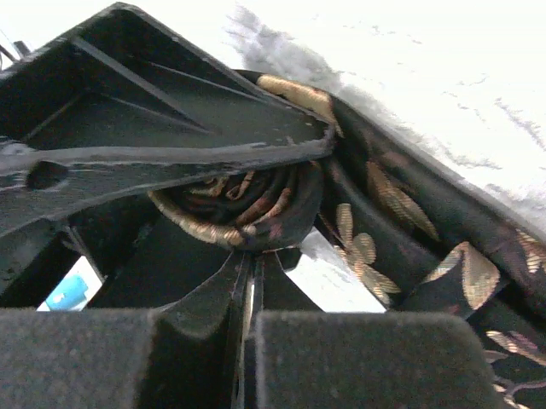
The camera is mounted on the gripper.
Taking depth into account, the surface at (490, 391) and the surface at (211, 78) are 0.111 meters apart.
Taking depth into account, the surface at (17, 170) and the surface at (173, 300) are 0.096 meters apart.
Taking depth into account, the surface at (38, 244) and the surface at (208, 137) are 0.080 meters apart.
Along the camera's viewing axis, the surface at (490, 391) is 0.030 meters out.
The depth of the surface at (211, 78) is 0.119 meters.
